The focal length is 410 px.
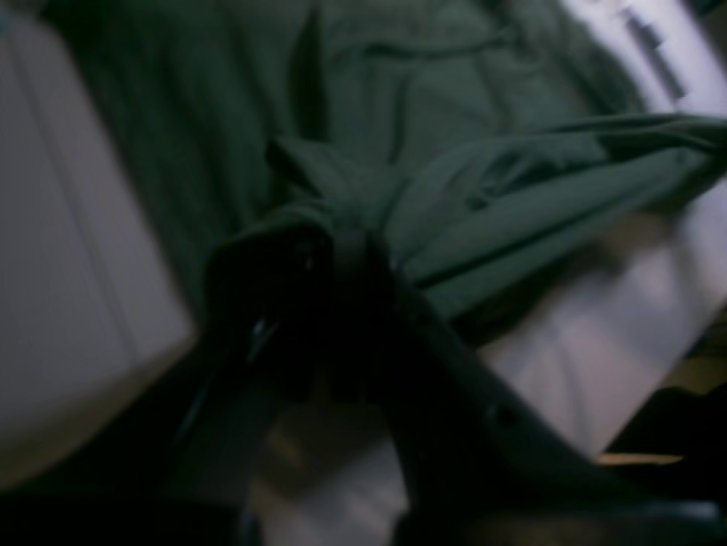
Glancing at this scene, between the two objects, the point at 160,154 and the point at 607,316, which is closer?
the point at 160,154

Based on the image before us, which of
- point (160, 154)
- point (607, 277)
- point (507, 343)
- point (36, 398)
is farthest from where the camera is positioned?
point (607, 277)

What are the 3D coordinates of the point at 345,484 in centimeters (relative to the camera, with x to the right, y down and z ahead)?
(-0.9, 10.1, 19.5)

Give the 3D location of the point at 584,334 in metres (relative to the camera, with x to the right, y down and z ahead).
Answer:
(0.166, 0.047, 0.321)

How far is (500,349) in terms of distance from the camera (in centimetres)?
26.0

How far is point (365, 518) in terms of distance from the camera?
0.194m

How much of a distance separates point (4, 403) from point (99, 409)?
0.031 m

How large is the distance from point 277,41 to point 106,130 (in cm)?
11.8

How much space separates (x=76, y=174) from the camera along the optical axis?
0.568 feet

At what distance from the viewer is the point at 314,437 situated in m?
0.195

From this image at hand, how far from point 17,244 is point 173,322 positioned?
67 mm

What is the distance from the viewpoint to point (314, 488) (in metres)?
0.188

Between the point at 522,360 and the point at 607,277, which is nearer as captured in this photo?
the point at 522,360

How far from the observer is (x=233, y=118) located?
0.711 ft

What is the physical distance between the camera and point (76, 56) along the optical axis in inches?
7.37

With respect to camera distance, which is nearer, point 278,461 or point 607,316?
point 278,461

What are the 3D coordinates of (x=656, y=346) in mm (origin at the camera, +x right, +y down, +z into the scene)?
(249, 63, 364)

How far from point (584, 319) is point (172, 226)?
0.299m

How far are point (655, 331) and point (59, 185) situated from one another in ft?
1.446

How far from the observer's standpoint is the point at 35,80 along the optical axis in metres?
0.175

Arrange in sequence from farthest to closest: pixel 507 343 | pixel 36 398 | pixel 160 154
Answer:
pixel 507 343
pixel 160 154
pixel 36 398

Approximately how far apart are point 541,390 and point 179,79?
285 millimetres

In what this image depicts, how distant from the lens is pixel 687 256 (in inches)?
17.16
